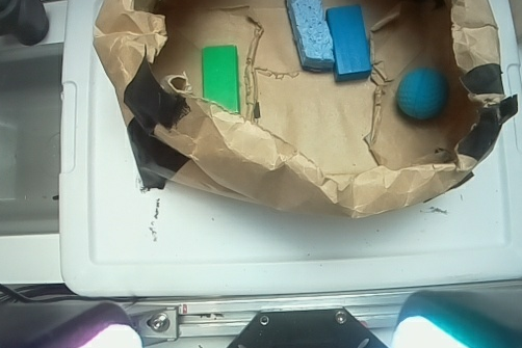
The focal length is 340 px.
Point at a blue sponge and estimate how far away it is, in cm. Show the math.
Pixel: (312, 36)
Edge pixels: (293, 34), (326, 25)
Size in the image = √((326 - 293)² + (34 - 25)²) = 34 px
Real size ≈ 2.9 cm
Distance from the camera = focal length × real size / size in the image = 340 × 2.9 / 34 = 29.0 cm
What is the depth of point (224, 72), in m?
0.28
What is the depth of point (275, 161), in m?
0.19
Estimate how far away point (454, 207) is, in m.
0.30
